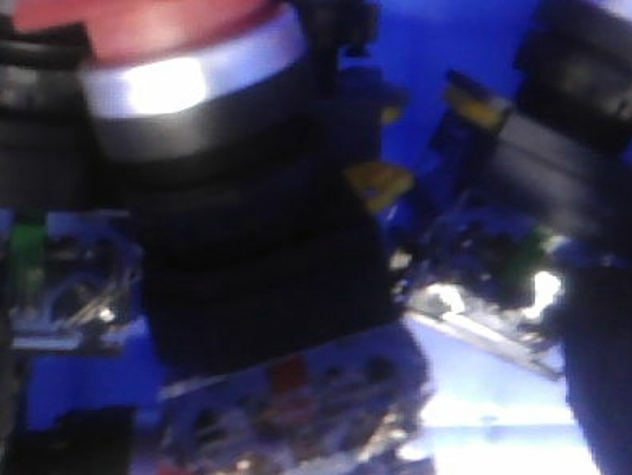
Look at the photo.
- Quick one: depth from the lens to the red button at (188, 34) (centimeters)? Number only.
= 9
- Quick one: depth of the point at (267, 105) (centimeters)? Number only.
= 10
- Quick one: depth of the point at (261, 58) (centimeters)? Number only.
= 9
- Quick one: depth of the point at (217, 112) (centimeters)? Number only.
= 9
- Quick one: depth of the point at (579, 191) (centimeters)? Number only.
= 13
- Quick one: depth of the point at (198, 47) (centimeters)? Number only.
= 9
